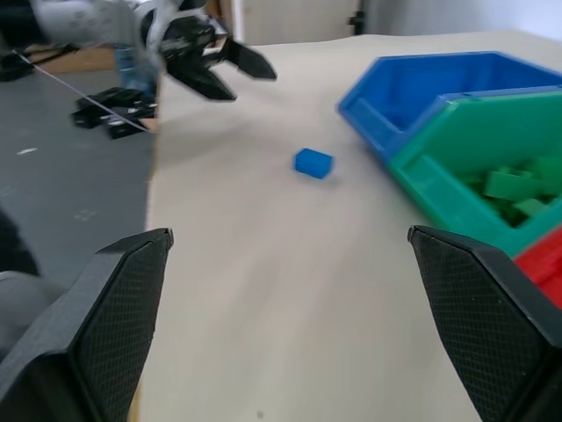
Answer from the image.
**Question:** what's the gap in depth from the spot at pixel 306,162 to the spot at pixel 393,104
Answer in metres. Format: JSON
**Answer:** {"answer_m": 0.057}

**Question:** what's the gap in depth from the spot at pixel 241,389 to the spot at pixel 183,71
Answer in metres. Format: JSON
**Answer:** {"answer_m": 0.172}

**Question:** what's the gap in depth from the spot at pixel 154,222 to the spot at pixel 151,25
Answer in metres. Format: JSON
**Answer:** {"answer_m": 0.054}

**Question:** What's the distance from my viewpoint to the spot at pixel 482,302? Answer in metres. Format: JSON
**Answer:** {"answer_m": 0.070}

